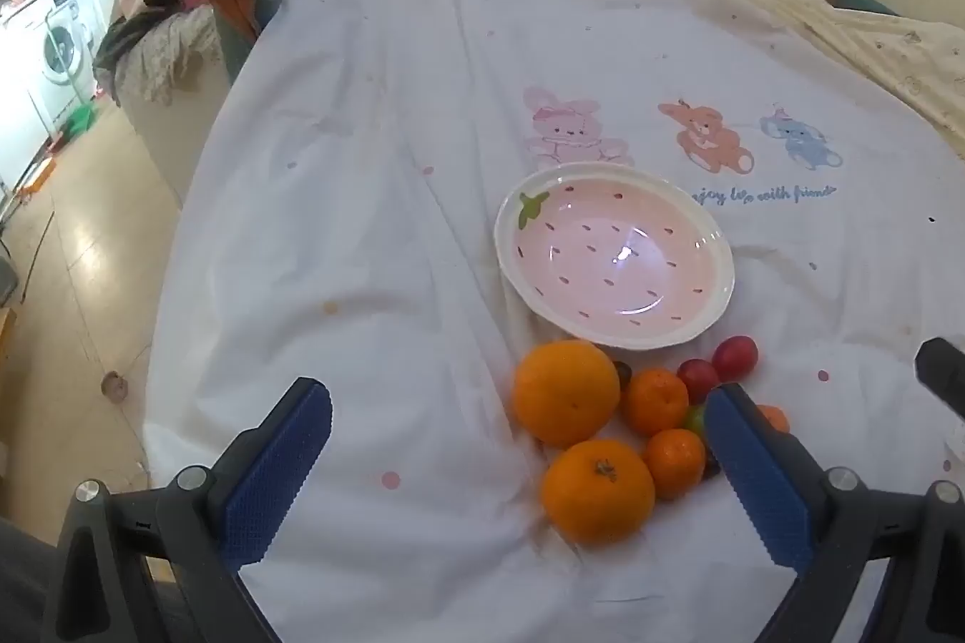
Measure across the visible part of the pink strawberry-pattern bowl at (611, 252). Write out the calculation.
Real span ≈ 19.8 cm
Edge pixels: (497, 216), (731, 295)
Span in the image = √((731 - 497)² + (295 - 216)²) = 247 px
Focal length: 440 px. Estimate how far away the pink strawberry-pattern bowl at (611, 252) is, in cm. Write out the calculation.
Depth = focal length · real span / span in the image = 440 · 19.8 / 247 = 35.3 cm
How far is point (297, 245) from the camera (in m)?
0.310
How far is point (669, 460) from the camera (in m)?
0.222
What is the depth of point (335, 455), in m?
0.214
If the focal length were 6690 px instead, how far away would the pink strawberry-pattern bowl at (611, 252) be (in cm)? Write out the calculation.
Depth = focal length · real span / span in the image = 6690 · 19.8 / 247 = 536.3 cm
